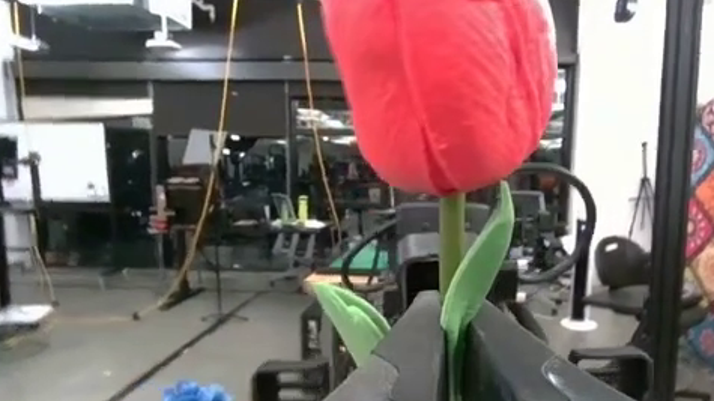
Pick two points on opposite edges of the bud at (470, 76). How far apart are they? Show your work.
True size ≈ 3.9 cm
Edges: (341, 76), (555, 76)
Size in pixels = 555 − 341 = 214 px
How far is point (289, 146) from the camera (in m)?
4.92
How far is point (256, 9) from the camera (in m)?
4.83
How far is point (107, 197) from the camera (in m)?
4.76
